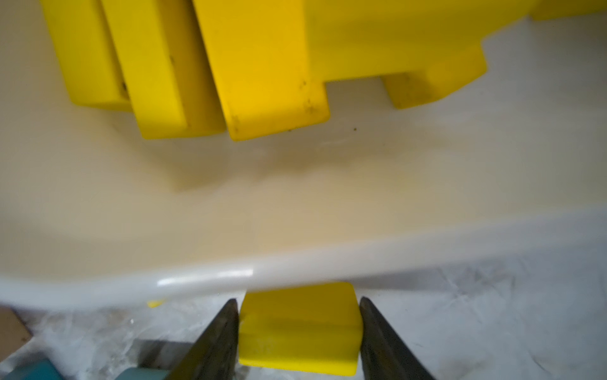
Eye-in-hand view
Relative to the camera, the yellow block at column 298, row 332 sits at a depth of 0.08 m.
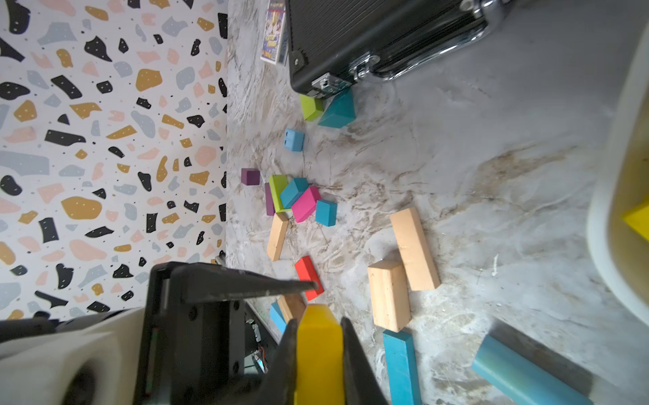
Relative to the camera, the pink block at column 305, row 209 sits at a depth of 0.35 m.
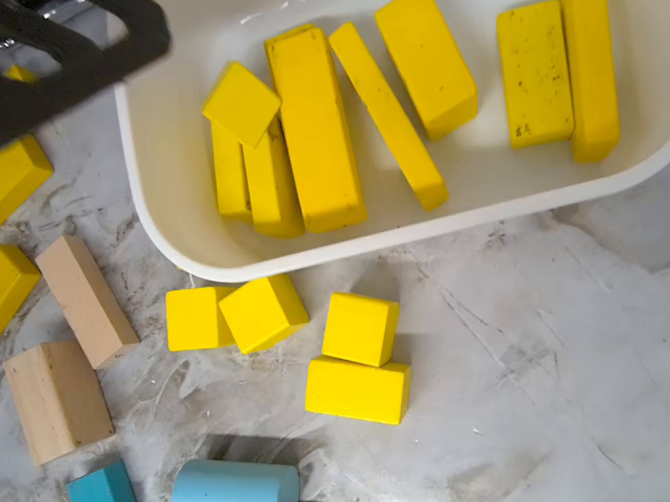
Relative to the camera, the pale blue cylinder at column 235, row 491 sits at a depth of 0.23 m.
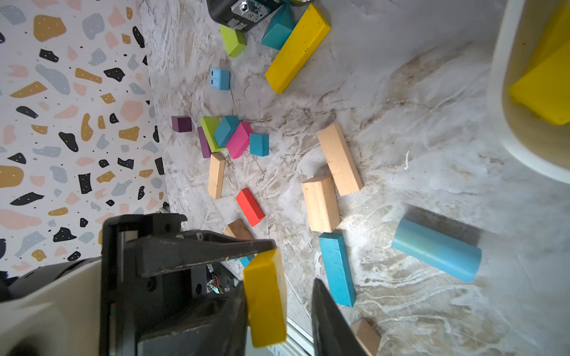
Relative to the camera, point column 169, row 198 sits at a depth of 0.63 m.
